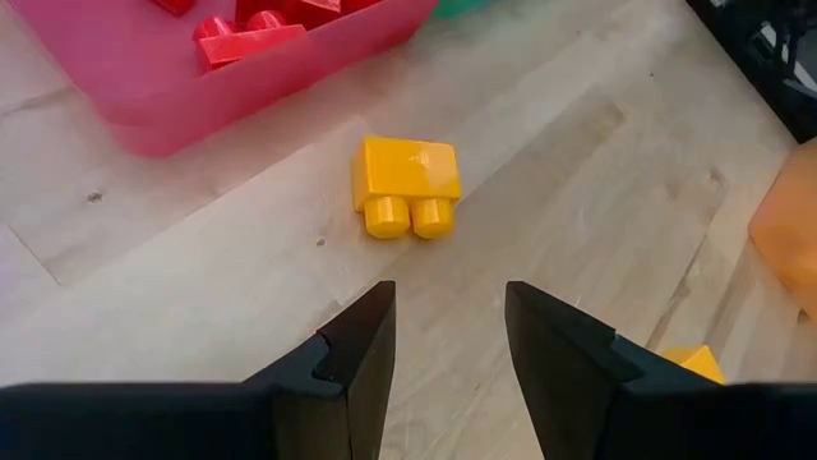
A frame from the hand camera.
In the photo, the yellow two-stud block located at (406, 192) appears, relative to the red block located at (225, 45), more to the right.
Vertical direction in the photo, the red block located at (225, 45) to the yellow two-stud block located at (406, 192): down.
